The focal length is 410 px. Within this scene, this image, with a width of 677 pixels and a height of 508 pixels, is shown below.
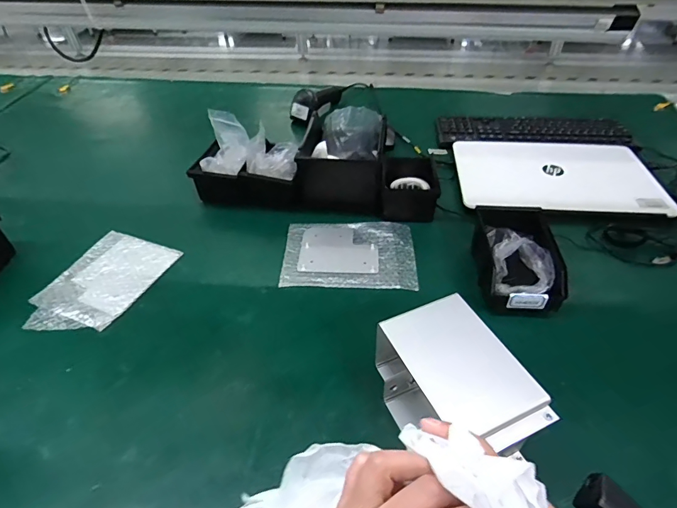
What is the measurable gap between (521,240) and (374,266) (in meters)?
0.229

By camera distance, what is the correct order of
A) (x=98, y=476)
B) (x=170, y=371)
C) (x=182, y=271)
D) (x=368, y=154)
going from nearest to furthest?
(x=98, y=476)
(x=170, y=371)
(x=182, y=271)
(x=368, y=154)

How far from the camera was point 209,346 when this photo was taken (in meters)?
0.584

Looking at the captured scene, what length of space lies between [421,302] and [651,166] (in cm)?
64.7

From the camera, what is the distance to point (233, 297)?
2.158ft

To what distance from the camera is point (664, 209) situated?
29.70 inches

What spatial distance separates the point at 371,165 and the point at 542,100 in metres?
0.682

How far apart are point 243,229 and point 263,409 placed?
37.2 centimetres

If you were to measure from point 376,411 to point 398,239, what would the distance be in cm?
31.6

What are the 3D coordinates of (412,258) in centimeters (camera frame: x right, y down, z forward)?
(12.4, 0.7, 69.8)

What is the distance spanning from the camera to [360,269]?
685 millimetres

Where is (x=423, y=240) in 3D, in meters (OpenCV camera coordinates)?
(0.152, -0.024, 0.734)

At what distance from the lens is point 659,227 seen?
28.89 inches

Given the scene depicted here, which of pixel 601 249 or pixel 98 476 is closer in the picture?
pixel 98 476

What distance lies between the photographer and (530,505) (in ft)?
0.716

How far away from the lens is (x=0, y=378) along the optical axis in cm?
56.0

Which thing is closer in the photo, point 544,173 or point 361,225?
point 361,225

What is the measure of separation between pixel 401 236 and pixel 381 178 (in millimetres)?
111

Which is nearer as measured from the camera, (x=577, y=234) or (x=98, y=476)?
(x=98, y=476)

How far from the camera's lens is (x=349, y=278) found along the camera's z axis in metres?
0.669

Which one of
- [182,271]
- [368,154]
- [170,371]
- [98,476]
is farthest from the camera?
[368,154]

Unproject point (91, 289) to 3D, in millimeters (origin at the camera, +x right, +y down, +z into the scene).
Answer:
(-391, 56, 656)

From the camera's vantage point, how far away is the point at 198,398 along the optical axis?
1.717 feet
